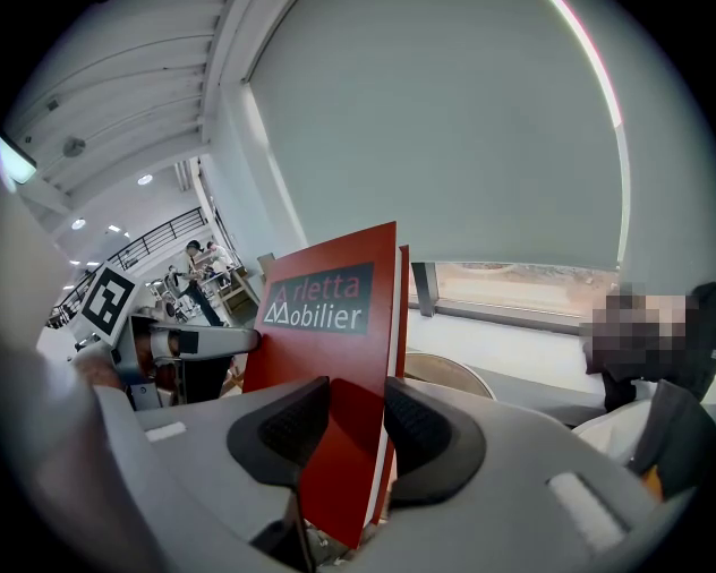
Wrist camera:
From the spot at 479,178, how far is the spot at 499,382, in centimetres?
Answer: Around 72.9 centimetres
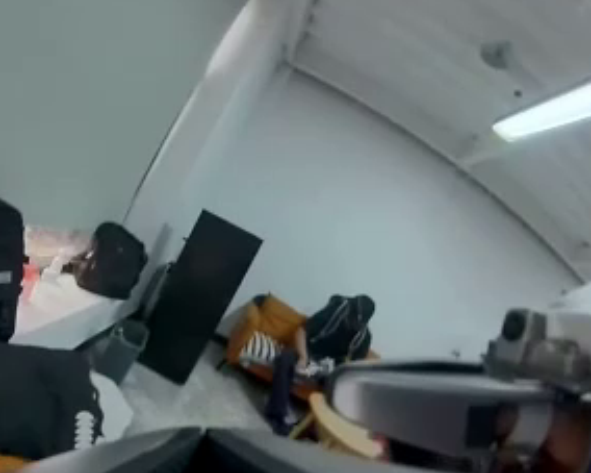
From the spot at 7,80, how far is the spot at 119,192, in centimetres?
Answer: Around 102.0 centimetres
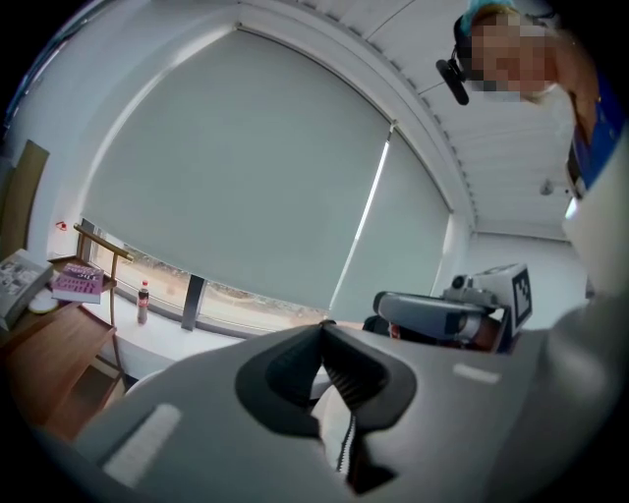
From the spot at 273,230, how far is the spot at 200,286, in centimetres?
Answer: Around 49.7 centimetres
